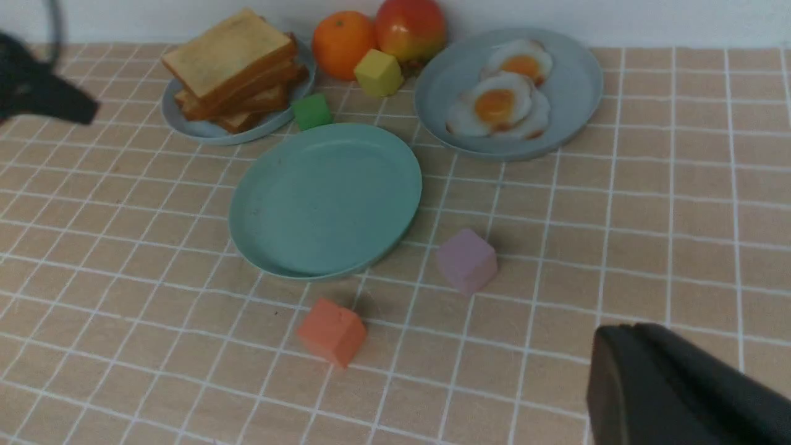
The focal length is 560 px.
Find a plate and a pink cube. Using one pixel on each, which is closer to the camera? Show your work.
Plate: at (325, 201), depth: about 53.9 cm
Pink cube: at (465, 255), depth: about 43.7 cm
Compare the depths: 43.7 < 53.9
Closer to the camera: pink cube
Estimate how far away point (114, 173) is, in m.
0.629
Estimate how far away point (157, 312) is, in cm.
50.4
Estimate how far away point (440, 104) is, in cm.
58.9
